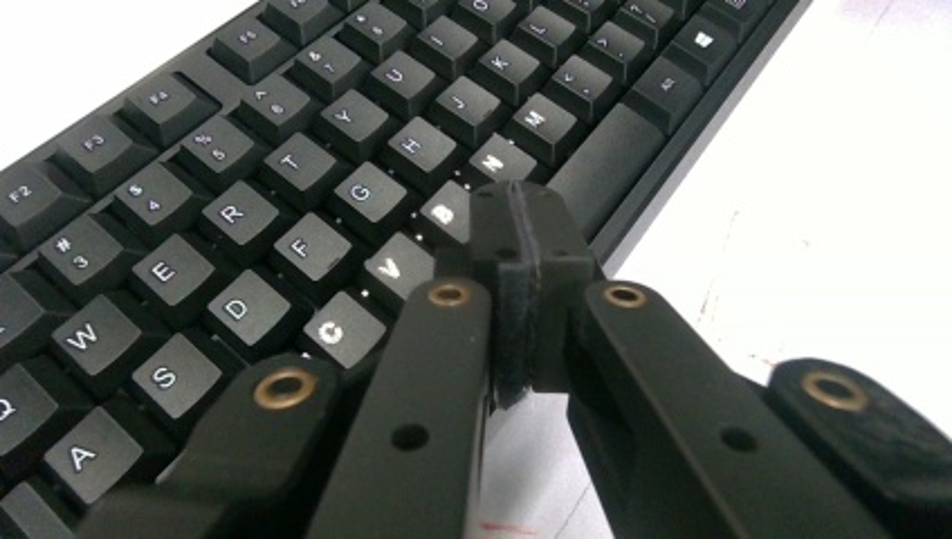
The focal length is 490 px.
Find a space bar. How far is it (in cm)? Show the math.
Location: (593, 183)
Edges: (580, 148), (630, 190)
Apparent size = √((630 - 580)² + (190 - 148)²) = 65 px
Real size ≈ 1.7 cm
Depth = focal length · real size / apparent size = 490 · 1.7 / 65 = 12.8 cm
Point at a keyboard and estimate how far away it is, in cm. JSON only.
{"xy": [230, 218], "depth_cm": 11.2}
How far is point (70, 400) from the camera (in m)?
0.096
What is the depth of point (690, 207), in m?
0.144
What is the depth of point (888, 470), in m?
0.049
